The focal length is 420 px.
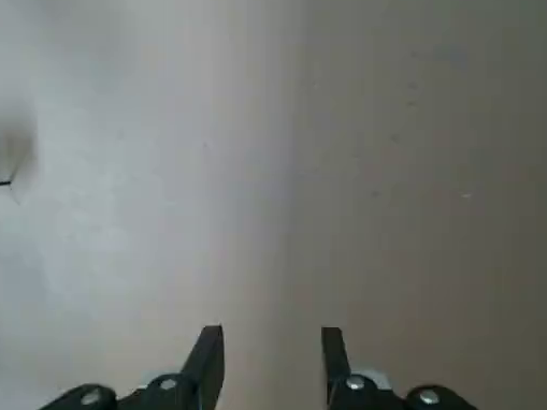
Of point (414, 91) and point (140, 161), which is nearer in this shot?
point (414, 91)

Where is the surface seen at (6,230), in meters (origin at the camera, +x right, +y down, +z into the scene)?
(-0.380, 0.036, 0.613)

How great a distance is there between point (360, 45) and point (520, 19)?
0.175 meters

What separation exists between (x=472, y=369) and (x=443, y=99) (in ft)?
1.179

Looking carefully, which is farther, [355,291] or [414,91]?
[355,291]

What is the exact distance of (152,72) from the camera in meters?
0.521

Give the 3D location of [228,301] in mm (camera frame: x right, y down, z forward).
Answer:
(-62, 133, 581)

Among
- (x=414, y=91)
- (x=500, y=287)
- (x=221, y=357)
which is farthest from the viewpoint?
(x=500, y=287)

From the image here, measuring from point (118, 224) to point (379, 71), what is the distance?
15.57 inches

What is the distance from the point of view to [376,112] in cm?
48.6

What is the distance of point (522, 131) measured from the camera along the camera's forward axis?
46.1 cm

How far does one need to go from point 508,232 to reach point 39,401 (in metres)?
0.741

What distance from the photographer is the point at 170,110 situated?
0.528m

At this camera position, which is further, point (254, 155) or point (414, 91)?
point (254, 155)

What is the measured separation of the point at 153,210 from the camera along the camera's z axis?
22.31 inches

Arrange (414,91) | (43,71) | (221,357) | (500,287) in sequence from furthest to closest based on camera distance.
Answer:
(43,71)
(500,287)
(414,91)
(221,357)

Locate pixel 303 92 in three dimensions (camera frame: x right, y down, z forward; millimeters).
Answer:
(36, -135, 495)

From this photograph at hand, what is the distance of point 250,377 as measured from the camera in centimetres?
60.5

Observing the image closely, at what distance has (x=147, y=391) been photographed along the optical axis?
0.107m

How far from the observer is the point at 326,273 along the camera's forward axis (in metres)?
0.546

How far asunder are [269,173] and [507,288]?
335mm

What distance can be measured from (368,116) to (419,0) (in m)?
0.138

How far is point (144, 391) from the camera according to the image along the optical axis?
0.351ft
